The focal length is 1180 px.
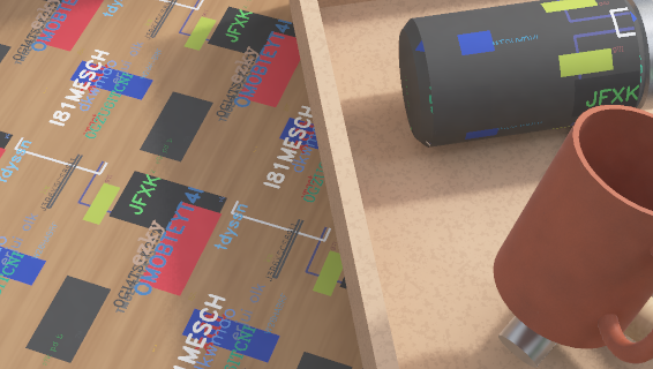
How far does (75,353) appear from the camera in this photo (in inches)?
26.64

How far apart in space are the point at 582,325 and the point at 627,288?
0.032 m

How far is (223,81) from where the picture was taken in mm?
795

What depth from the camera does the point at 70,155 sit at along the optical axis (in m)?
0.761

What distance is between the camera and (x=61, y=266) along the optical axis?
71.1 centimetres

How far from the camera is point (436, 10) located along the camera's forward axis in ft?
2.700

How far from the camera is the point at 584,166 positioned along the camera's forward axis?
53.7 cm

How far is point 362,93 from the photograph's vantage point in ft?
2.562

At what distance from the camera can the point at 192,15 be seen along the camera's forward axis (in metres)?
0.831

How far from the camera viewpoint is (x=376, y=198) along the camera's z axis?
731mm

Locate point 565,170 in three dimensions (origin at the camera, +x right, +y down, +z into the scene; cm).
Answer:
(11.1, -0.7, 55.0)

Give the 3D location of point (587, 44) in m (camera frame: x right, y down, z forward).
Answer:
(0.154, -0.083, 0.700)

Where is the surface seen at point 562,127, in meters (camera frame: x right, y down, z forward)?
(0.147, -0.035, 0.738)
